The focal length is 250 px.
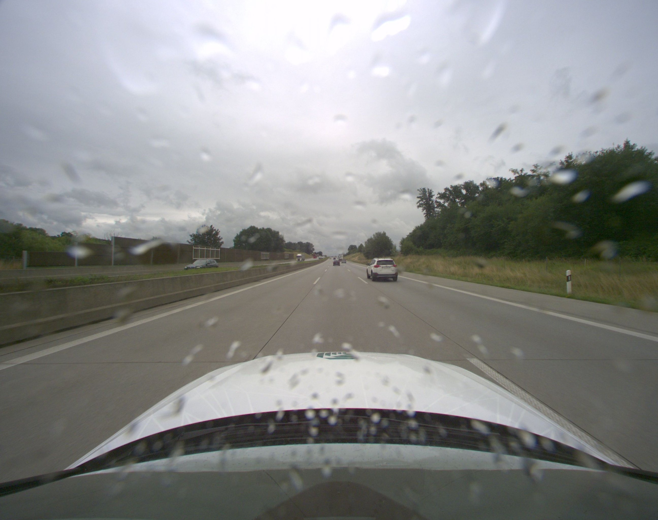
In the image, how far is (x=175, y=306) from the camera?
8285 mm

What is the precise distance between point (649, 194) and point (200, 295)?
37.9 m

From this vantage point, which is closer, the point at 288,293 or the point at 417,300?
the point at 417,300

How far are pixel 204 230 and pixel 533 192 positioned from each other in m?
67.7

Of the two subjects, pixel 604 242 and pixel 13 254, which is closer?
pixel 604 242

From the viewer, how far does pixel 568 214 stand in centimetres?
2825

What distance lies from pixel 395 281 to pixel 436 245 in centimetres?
6712

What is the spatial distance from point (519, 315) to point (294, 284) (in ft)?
39.4

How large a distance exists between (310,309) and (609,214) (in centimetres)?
3315

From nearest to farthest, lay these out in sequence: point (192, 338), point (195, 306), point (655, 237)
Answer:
point (192, 338) < point (195, 306) < point (655, 237)

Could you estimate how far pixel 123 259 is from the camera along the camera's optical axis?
30483 millimetres

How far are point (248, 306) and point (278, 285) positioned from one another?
7.17 meters

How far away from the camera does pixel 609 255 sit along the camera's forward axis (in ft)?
80.3

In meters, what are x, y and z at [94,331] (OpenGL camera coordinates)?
(-5.31, -1.60, -5.47)

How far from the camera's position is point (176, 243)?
40.6m

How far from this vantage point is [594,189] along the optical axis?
80.7 ft

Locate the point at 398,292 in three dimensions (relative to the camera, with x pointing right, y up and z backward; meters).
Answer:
(3.01, -1.56, -11.37)

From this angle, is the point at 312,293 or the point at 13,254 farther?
the point at 13,254

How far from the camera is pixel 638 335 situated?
15.8ft

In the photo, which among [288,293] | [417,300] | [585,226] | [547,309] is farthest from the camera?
[585,226]

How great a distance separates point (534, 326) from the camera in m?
5.53

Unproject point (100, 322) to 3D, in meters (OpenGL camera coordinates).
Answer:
(-6.17, -1.68, -6.52)

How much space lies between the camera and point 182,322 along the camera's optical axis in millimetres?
6195
